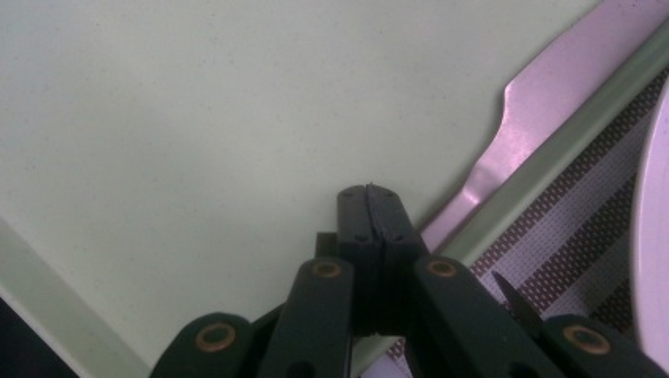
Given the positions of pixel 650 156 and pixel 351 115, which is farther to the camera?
pixel 351 115

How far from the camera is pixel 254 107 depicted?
117 mm

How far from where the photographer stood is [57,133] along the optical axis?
0.119 m

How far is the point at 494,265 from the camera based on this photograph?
0.370 ft

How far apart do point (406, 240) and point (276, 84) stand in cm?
7.2

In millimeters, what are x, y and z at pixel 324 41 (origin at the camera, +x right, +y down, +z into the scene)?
(-3, -50, 116)

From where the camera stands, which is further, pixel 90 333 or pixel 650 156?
pixel 90 333

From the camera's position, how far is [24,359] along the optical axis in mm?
119

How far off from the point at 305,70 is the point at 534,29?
78mm

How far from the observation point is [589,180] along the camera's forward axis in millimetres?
112

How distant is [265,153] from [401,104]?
49 mm

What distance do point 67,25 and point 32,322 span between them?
0.324 feet

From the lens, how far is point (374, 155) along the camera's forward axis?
0.115 metres

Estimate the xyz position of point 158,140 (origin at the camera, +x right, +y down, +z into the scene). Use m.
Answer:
(-0.060, -0.016, 0.118)

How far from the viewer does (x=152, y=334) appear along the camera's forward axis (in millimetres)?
117

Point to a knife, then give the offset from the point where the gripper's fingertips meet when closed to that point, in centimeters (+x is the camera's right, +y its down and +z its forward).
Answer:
(545, 95), offset (5.8, -3.6, -0.4)

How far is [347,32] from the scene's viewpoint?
0.116m
